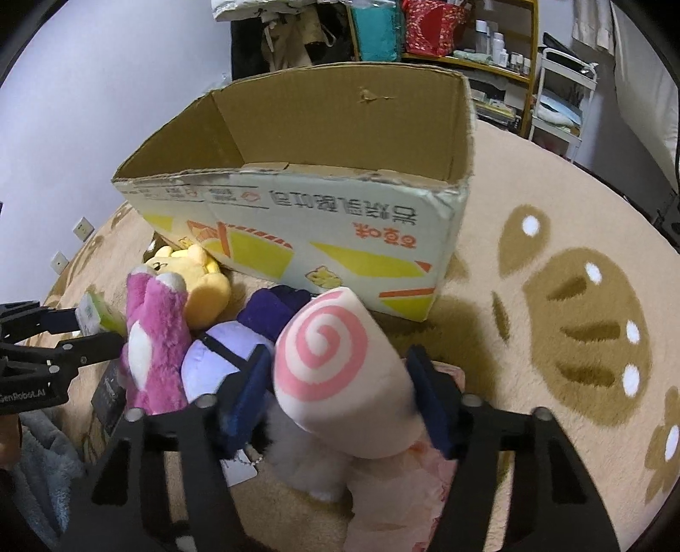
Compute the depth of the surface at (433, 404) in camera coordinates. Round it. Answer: About 8 centimeters.
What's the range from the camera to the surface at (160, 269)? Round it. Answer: About 17 centimeters.
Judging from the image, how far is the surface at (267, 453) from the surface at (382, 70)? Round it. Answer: About 26 centimeters.
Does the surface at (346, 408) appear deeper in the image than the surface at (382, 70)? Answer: No.
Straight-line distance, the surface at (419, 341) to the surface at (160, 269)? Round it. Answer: About 20 centimeters.
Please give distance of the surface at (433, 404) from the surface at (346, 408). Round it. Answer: About 3 centimeters.
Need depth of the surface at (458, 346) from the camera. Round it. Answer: About 15 centimeters.
